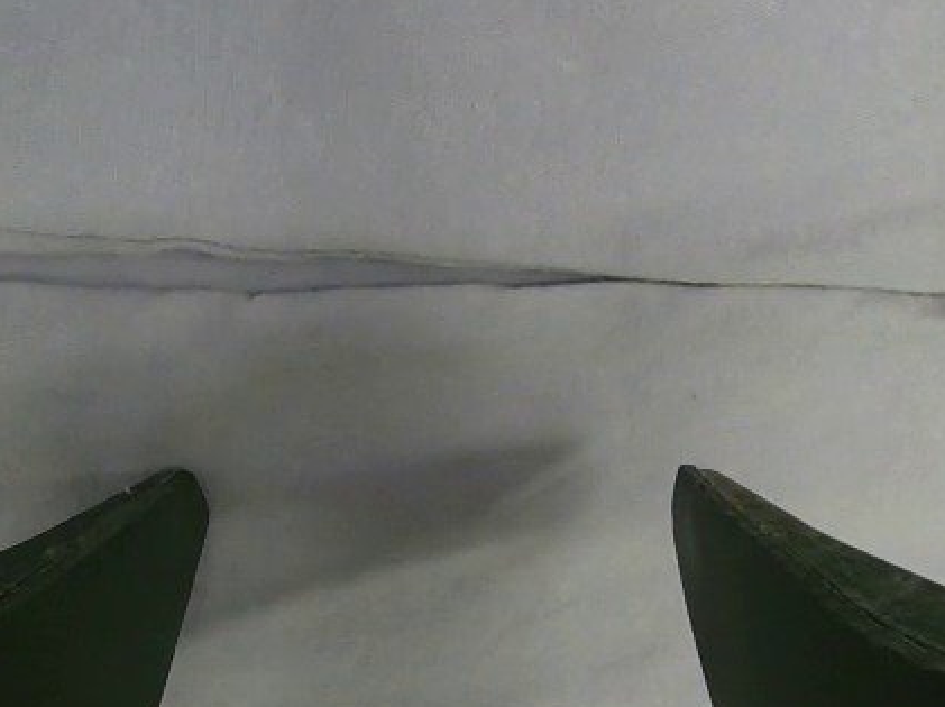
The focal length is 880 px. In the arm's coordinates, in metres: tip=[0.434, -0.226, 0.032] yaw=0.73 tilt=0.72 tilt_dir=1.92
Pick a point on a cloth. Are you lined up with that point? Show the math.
Cloth: pixel (441, 658)
Going straight down, the gripper lands at: (415, 463)
Offset right in the image: about 0.004 m
Offset up in the image: about -0.042 m
Image right, in the arm's axes = (cos(yaw), sin(yaw)) = (cos(0.73), sin(0.73)) = (0.745, 0.667)
Image up, in the arm's axes = (-sin(yaw), cos(yaw)) = (-0.667, 0.745)
Move = offset right * image right + offset up * image up = 0.004 * (0.745, 0.667) + (-0.042) * (-0.667, 0.745) = (0.031, -0.029) m
Target = tip + move = (0.434, -0.226) + (0.031, -0.029) = (0.465, -0.255) m
Length of the move = sqrt(0.031^2 + (-0.029)^2) = 0.042 m
Lined up (within 0.02 m)? 0.042 >= 0.02, so no
